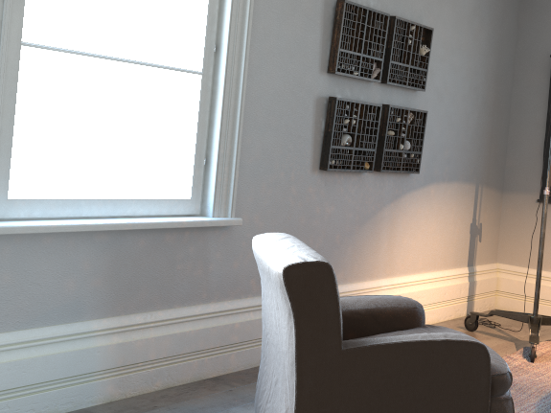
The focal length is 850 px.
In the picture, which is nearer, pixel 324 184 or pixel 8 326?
pixel 8 326

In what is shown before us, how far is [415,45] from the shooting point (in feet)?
17.3

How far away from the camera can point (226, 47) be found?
159 inches

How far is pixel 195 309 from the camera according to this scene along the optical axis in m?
4.11

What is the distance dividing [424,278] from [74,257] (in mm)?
2899

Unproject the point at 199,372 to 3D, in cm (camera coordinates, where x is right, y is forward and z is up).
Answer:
(-36, 415, -79)

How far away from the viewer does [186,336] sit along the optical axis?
404 centimetres

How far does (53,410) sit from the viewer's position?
352 centimetres

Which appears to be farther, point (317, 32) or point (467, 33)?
point (467, 33)

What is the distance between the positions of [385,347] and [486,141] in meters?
3.76

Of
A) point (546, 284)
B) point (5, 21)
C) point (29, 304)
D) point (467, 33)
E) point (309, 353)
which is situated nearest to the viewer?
point (309, 353)

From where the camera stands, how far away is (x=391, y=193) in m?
5.36

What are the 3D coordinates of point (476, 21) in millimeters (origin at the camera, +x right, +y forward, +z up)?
(1453, 5993, 1334)

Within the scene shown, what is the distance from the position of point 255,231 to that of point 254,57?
2.92 feet

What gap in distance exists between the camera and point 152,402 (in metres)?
3.77

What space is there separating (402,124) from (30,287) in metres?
2.66

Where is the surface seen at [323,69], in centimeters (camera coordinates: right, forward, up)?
(27, 467, 76)

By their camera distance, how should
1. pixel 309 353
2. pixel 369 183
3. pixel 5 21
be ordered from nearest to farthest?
pixel 309 353
pixel 5 21
pixel 369 183

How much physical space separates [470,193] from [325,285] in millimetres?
3624

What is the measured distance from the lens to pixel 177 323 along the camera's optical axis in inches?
158

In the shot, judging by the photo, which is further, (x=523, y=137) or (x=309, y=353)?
(x=523, y=137)

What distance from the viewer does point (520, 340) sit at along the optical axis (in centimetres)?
558

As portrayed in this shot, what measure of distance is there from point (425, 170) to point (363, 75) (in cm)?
107
